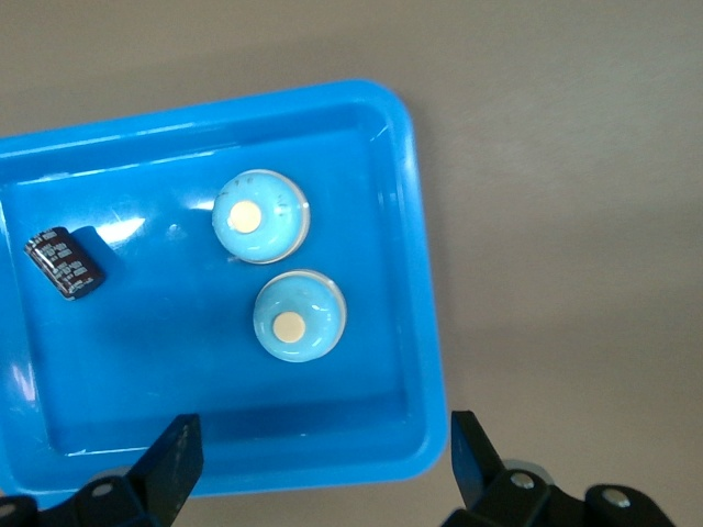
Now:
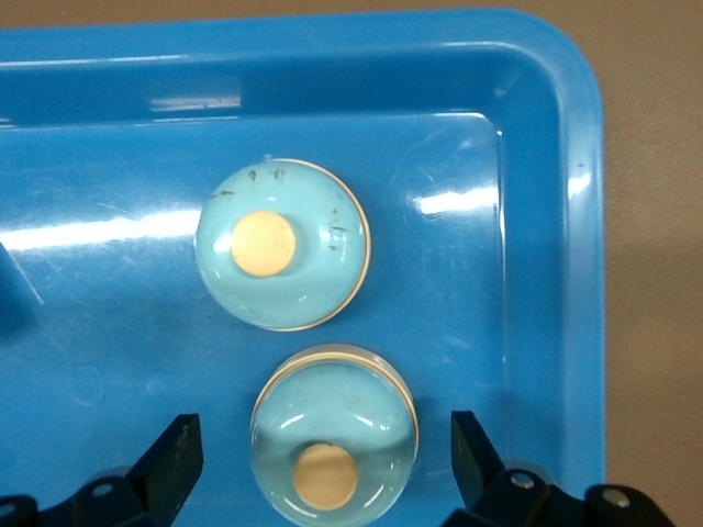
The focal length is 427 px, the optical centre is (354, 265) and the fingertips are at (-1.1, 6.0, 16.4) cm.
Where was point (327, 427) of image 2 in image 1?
[289, 304]
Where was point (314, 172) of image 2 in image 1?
[269, 177]
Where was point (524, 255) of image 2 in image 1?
[390, 206]
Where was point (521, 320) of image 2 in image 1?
[393, 242]
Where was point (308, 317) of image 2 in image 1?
[275, 252]
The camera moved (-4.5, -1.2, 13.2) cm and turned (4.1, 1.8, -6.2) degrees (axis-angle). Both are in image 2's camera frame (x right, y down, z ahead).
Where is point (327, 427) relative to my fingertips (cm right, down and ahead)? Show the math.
In image 1: (289, 304)
Lens distortion: small
Corrected for the turn = (289, 304) rotated by (-4.1, -1.8, 6.2) degrees = (269, 327)
Disparity in y = 327 - 427 = -100 px
Pixels from centre = 327 - 265 = 62 px
Depth = (focal length * move down - pixels from centre * move ahead) / disparity = (427 * (-1.2) - 62 * 13.2) / (-100) = (-512.4 - 818.4) / (-100) = -1330.8 / (-100) = 13.3 cm
Right of the camera = (x - centre x) * depth / focal length = (327 - 354) * 13.3 / 427 = -0.8 cm
Down from the camera = (y - centre y) * depth / focal length = (427 - 265) * 13.3 / 427 = 5.0 cm
From the fingertips = (right, down, depth) - fingertips = (-0.8, 5.0, 13.3) - (-1.1, 6.0, 16.4) = (0.3, -1.0, -3.1) cm
Between the fingers? maybe
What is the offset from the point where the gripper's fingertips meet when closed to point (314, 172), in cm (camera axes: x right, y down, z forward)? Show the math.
In image 1: (269, 177)
Lens distortion: small
Corrected for the turn = (269, 177) rotated by (-4.1, -1.8, 6.2) degrees = (264, 199)
Disparity in x = 264 - 314 = -50 px
Pixels from centre = 264 - 354 = -90 px
Depth = (focal length * move right - pixels from centre * move ahead) / disparity = (427 * (-4.5) - (-90) * 13.2) / (-50) = (-1921.5 - (-1188)) / (-50) = -733.5 / (-50) = 14.7 cm
Right of the camera = (x - centre x) * depth / focal length = (314 - 354) * 14.7 / 427 = -1.4 cm
Down from the camera = (y - centre y) * depth / focal length = (172 - 265) * 14.7 / 427 = -3.2 cm
From the fingertips = (right, down, depth) - fingertips = (-1.4, -3.2, 14.7) - (-1.1, 6.0, 16.4) = (-0.3, -9.2, -1.7) cm
Between the fingers? no
